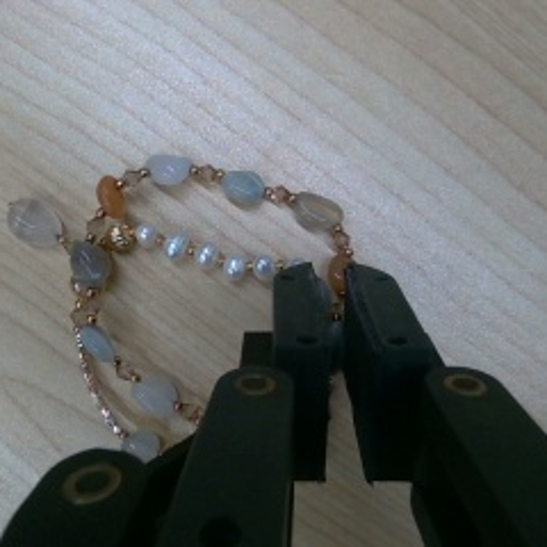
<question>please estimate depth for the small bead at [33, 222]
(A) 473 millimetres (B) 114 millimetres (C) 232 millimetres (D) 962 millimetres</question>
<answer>B</answer>
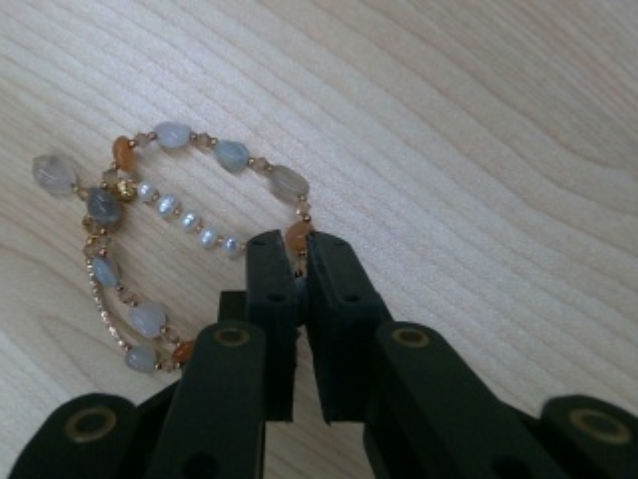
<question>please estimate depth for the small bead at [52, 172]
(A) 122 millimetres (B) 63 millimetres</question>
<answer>A</answer>
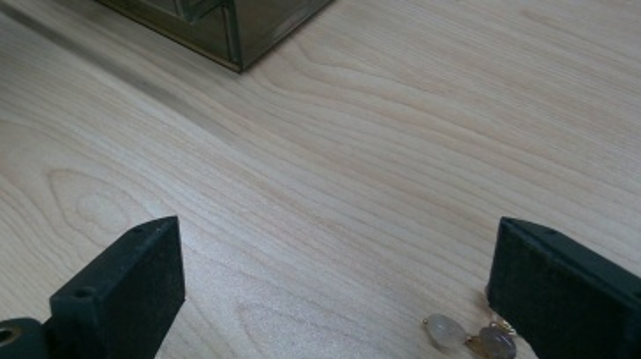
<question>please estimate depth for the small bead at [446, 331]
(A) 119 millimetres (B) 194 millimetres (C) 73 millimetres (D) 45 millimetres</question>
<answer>A</answer>
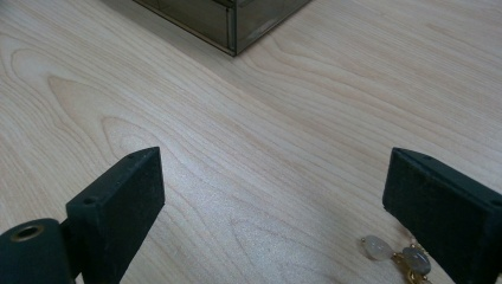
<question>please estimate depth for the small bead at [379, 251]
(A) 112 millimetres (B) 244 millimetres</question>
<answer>A</answer>
